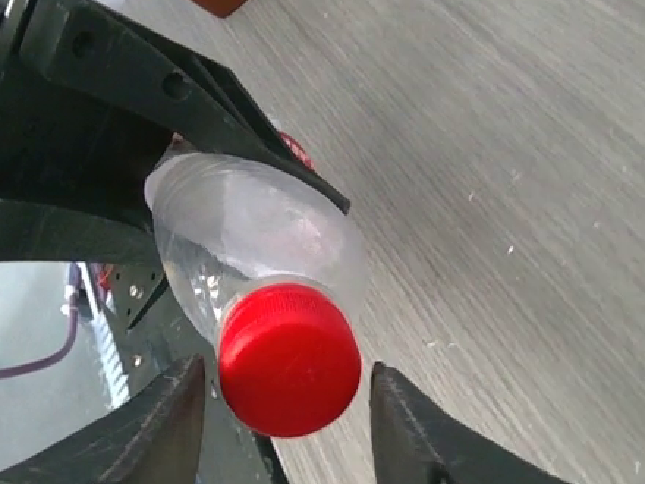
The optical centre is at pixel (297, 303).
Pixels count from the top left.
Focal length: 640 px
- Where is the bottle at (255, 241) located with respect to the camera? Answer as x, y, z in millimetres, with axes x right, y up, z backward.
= (-12, 17, -180)
